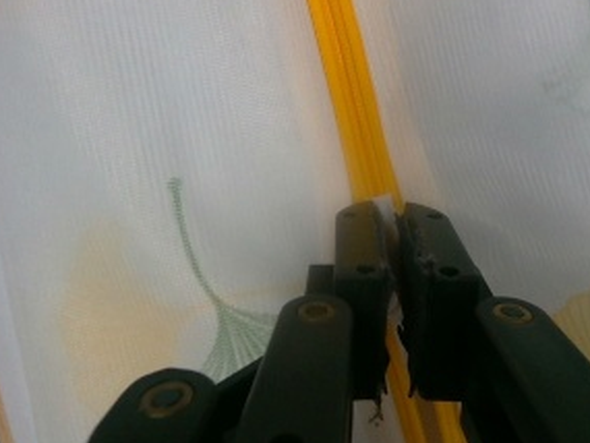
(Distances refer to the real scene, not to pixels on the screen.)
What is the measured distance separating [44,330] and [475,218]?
0.118m

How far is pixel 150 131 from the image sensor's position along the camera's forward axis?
120 millimetres

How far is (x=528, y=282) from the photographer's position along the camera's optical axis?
0.320 ft

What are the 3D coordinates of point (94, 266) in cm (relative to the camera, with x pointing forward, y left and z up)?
(12.7, 5.3, -1.2)

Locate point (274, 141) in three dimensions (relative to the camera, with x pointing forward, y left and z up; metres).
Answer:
(0.109, 0.005, 0.019)

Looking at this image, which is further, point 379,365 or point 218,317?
point 218,317

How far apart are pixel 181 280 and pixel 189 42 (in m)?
0.062

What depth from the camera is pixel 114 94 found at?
12.0 cm

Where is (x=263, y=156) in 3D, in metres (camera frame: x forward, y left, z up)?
(0.104, 0.007, 0.015)

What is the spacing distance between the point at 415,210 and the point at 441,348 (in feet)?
0.100

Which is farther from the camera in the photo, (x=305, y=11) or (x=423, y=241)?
(x=305, y=11)

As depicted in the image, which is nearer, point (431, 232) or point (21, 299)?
point (431, 232)

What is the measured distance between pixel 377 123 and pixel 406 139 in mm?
11

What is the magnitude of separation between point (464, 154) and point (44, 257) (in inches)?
4.56

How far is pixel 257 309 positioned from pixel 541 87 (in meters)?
0.090

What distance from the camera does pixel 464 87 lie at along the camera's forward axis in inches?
4.48

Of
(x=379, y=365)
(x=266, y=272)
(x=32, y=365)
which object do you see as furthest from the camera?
(x=32, y=365)

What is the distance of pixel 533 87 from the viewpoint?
11.0cm

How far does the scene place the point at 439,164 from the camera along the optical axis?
105 mm

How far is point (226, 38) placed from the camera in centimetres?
11.7

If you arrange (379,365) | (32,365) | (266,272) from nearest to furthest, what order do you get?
(379,365) < (266,272) < (32,365)

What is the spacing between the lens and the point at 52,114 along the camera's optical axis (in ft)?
0.402

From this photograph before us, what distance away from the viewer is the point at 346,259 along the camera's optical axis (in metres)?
0.079
